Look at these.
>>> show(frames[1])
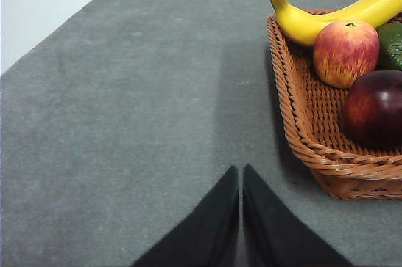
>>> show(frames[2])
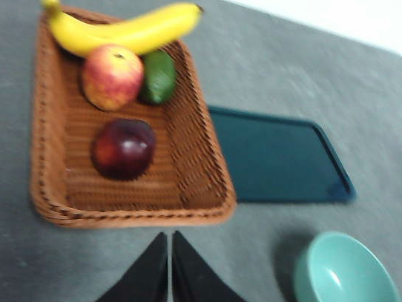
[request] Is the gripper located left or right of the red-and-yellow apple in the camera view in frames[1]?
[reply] Left.
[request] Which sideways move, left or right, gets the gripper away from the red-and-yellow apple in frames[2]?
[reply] Right.
